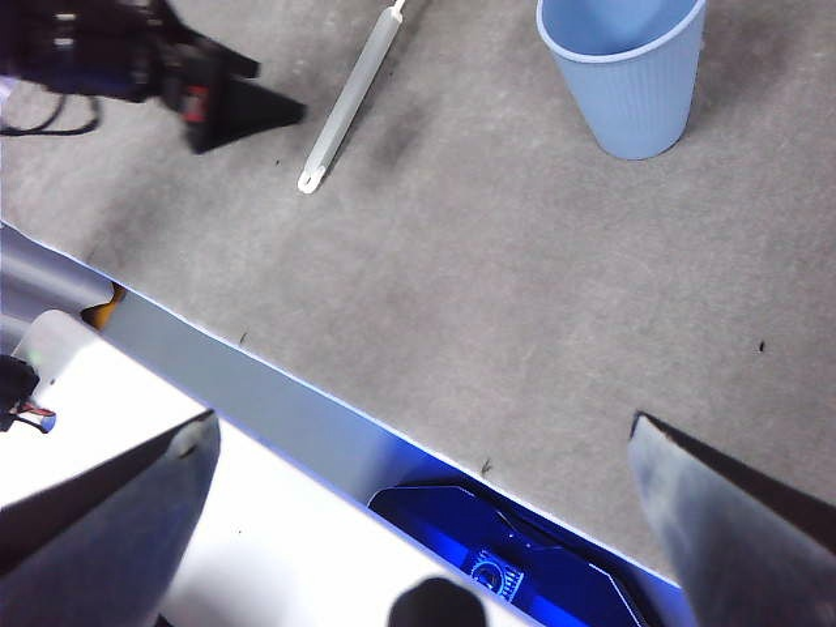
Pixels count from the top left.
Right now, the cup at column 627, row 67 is 22.4 cm from the gripper tips.
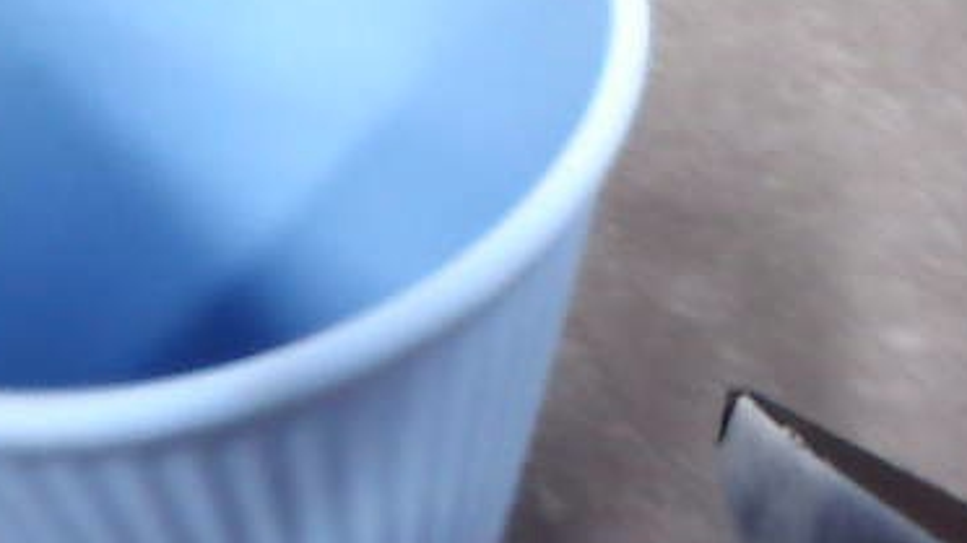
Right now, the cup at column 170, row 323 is 4.2 cm from the gripper tips.
